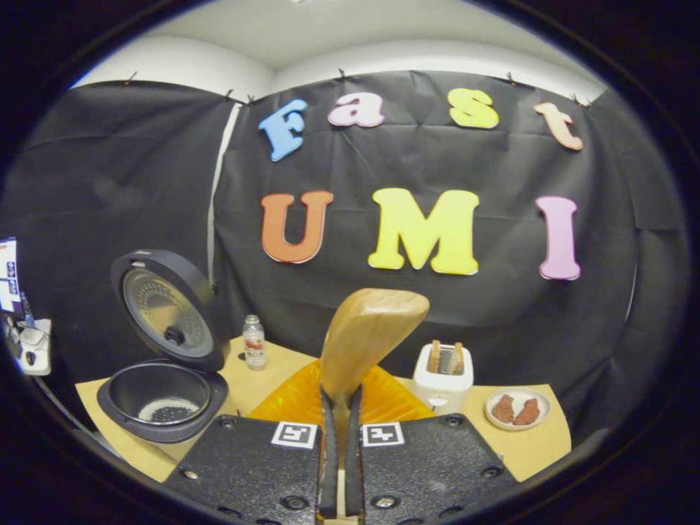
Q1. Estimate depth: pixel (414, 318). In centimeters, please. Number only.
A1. 8.6

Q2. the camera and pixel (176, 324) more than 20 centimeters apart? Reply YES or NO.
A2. YES.

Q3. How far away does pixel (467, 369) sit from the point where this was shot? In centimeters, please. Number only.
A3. 40.7

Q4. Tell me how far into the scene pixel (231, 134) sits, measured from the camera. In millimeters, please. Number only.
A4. 946

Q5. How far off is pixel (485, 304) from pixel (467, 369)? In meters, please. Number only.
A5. 0.286

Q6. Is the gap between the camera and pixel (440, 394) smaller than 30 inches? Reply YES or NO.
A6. YES.

